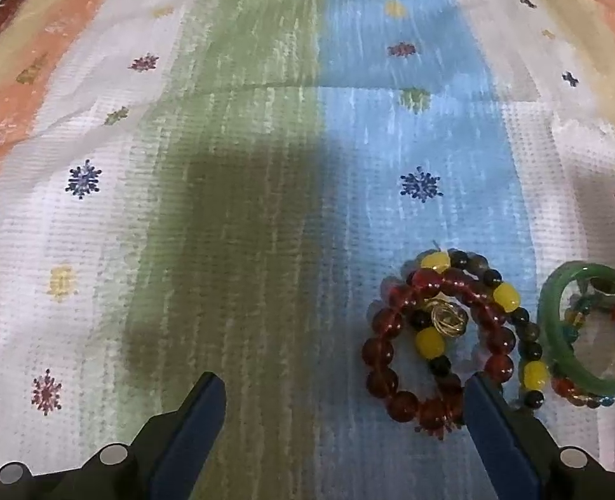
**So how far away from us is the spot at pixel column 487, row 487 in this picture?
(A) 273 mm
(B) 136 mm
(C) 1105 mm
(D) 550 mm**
B

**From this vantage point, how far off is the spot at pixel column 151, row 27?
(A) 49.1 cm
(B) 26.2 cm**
B

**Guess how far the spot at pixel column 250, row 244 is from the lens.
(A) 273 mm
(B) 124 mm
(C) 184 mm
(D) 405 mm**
C

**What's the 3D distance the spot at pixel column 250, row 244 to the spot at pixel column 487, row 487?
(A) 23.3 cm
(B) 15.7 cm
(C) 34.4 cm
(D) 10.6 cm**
B

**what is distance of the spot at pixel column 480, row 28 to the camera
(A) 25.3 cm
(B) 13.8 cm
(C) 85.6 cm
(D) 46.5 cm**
A

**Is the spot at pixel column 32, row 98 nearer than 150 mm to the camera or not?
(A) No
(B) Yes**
A

